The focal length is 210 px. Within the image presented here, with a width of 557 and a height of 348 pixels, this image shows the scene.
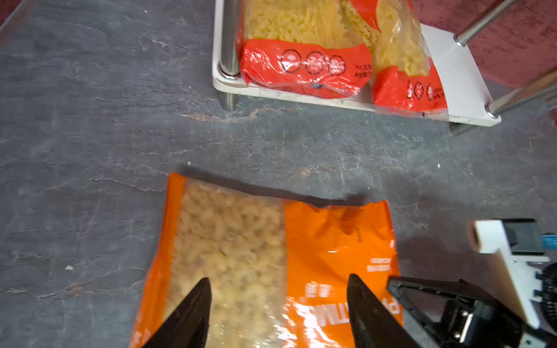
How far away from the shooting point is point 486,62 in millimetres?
527

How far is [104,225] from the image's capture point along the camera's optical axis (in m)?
0.219

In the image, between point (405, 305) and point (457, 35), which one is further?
point (457, 35)

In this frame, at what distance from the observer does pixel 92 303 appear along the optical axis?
0.197 meters

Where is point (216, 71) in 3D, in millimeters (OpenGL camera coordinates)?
(-71, 111, -237)

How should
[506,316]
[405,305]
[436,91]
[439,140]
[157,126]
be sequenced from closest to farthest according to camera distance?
1. [506,316]
2. [405,305]
3. [157,126]
4. [436,91]
5. [439,140]

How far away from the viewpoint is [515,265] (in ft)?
0.632

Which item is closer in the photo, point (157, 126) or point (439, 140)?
point (157, 126)

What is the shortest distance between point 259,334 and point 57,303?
0.614ft

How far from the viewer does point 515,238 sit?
0.197m

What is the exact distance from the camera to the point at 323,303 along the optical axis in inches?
8.75

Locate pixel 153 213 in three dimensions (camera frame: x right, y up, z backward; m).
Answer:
(-0.141, -0.041, -0.234)

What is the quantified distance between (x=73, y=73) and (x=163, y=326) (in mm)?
332

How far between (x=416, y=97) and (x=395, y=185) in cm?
13.5

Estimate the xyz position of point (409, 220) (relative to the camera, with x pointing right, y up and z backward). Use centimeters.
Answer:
(20.5, -6.8, -32.7)

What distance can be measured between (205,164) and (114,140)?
0.107 meters

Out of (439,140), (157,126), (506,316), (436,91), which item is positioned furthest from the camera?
(439,140)

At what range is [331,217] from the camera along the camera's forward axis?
0.253 metres

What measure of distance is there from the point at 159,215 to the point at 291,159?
0.179 metres

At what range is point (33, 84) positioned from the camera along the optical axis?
0.241 m

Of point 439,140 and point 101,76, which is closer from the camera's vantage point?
point 101,76

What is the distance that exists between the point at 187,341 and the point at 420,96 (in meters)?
0.325

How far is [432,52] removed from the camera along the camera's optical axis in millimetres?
380
